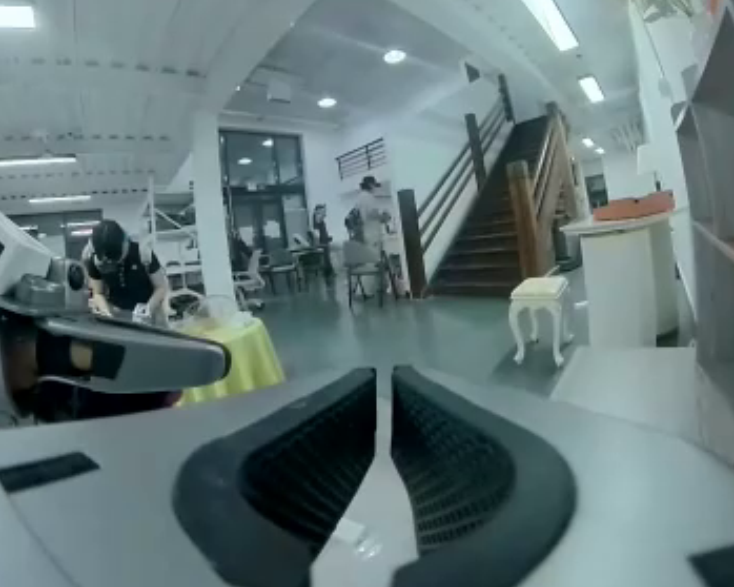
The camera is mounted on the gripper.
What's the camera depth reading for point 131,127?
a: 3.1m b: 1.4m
a
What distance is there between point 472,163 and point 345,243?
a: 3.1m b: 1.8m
b
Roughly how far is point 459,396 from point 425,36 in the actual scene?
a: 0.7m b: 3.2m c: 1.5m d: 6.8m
b
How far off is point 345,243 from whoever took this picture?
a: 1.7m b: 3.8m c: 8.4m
b
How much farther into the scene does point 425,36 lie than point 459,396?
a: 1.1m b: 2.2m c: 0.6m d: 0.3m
b
